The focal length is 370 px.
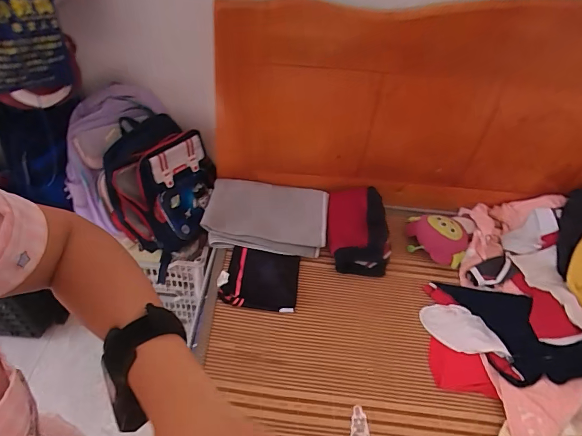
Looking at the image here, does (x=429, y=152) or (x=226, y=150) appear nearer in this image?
(x=429, y=152)

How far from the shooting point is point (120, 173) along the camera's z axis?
1049mm

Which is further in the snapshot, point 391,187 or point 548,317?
point 391,187

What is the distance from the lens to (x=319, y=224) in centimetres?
109.8

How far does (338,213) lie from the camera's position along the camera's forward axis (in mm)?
1124

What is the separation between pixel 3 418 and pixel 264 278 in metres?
0.85

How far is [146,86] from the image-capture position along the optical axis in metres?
1.21

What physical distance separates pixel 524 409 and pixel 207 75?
1132 millimetres

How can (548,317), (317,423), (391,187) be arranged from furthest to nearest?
(391,187), (548,317), (317,423)

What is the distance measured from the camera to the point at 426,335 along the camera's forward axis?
0.94m

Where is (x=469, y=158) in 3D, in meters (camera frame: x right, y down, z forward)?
(0.502, -0.170, 1.104)

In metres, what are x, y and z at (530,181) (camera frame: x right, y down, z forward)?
(0.698, -0.106, 1.158)

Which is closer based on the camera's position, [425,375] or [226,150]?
[425,375]

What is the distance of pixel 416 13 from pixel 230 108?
1.878ft

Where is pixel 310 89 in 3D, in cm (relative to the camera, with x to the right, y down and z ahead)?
(4.9, -34.4, 100.6)

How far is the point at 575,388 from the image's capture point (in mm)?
844

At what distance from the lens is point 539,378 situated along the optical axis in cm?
87.0

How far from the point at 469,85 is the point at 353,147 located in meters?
0.32

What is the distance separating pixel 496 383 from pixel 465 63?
0.74 meters

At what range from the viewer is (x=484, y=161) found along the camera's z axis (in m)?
1.11

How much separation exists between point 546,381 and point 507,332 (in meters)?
0.12

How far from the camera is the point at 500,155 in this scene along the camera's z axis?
1.10m

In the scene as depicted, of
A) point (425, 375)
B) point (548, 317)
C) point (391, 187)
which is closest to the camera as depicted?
point (425, 375)
